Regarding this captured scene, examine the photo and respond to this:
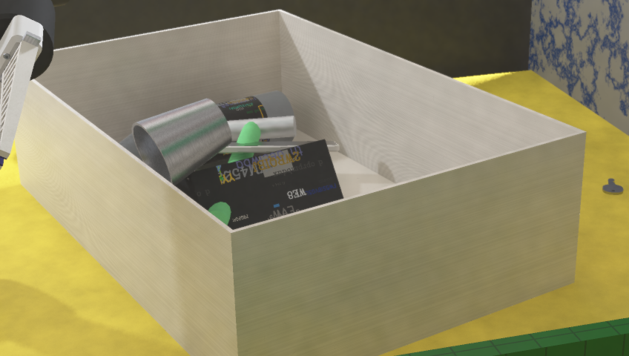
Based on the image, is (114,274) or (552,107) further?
(552,107)

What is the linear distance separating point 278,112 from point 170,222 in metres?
0.50

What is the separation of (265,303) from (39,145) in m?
0.50

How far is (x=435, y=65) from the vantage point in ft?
6.02

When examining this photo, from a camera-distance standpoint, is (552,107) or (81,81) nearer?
(81,81)

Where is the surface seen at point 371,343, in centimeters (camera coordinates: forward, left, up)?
(102.9, -5.3, -15.4)

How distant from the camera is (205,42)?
1513mm

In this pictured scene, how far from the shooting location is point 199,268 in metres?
0.98

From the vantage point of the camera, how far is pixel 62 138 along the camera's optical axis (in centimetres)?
123.6

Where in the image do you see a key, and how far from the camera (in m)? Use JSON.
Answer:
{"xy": [612, 188], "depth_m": 1.375}

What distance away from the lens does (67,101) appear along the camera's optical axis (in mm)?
1432

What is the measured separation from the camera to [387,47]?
1.80 meters

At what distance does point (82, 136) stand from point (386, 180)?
41.9cm

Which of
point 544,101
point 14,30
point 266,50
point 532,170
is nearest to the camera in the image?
point 14,30

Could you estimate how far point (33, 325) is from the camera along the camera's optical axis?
1.10m

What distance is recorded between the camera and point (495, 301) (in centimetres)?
110.3

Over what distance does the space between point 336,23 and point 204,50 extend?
1.040 feet

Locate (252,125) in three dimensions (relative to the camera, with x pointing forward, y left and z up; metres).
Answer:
(1.392, 0.078, 0.066)
